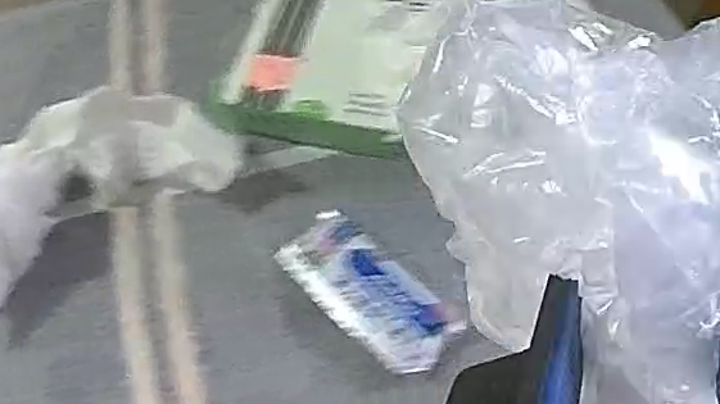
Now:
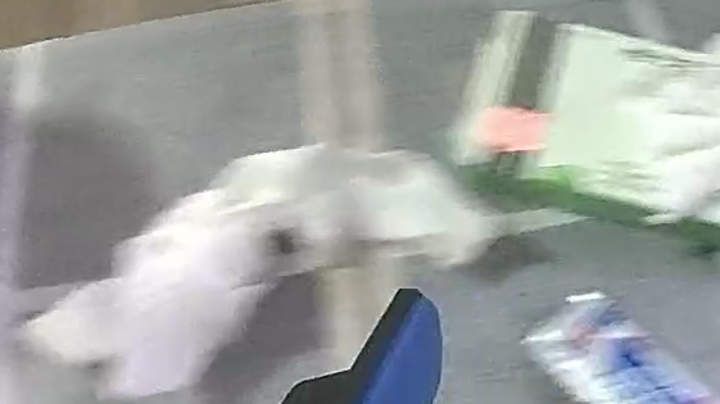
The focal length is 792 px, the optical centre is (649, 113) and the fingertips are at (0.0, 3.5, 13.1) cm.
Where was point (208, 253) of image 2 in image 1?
[3, 188]
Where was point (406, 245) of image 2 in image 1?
[176, 181]
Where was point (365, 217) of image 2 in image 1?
[140, 157]
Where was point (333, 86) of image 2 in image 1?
[130, 53]
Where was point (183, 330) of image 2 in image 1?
out of view
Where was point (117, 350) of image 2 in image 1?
out of view
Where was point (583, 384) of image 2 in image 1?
[321, 292]
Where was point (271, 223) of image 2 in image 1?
[64, 166]
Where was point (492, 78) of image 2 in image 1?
[258, 31]
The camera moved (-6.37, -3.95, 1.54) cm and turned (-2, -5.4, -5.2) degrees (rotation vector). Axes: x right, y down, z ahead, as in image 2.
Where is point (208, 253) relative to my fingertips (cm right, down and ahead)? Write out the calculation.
Same point in image 1: (3, 188)
Lens distortion: too large to triangulate
Estimated depth ~ 18.8 cm
Right of the camera ~ -11.9 cm
Down from the camera ~ 3.8 cm
From the fingertips = (right, down, depth) - fingertips = (-11.9, 3.8, 18.8) - (0.0, 3.5, 13.1) = (-11.9, 0.3, 5.7) cm
Between the fingers? no
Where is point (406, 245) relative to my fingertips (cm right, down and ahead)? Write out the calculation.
Same point in image 1: (176, 181)
Lens distortion: too large to triangulate
Estimated depth ~ 23.6 cm
Right of the camera ~ -7.6 cm
Down from the camera ~ 4.1 cm
From the fingertips = (right, down, depth) - fingertips = (-7.6, 4.1, 23.6) - (0.0, 3.5, 13.1) = (-7.6, 0.6, 10.5) cm
Between the fingers? no
